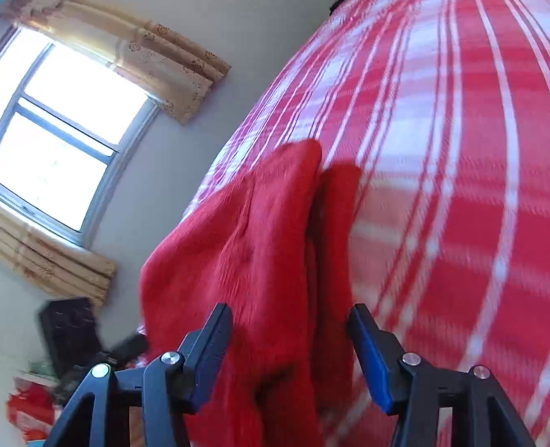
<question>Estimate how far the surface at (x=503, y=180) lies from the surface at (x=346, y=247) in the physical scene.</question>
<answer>10.2cm</answer>
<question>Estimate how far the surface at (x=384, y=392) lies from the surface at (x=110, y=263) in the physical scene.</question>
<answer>142.9cm</answer>
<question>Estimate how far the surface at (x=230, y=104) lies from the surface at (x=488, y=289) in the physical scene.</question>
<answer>146.6cm</answer>
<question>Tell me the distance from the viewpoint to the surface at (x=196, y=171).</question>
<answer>133.9cm</answer>
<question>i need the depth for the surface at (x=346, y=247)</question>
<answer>14.4cm</answer>
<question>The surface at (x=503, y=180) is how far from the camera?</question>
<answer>9.2cm</answer>
